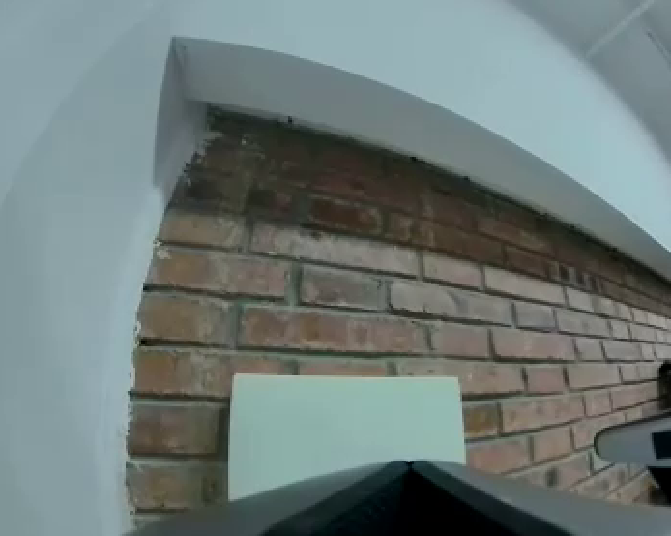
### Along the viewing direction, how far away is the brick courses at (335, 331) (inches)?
13.7

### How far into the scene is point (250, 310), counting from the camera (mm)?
338

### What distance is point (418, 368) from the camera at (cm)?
35.2

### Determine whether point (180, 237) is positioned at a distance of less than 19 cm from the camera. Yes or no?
No

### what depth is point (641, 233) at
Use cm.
48.6

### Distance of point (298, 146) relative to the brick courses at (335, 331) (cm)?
29.5

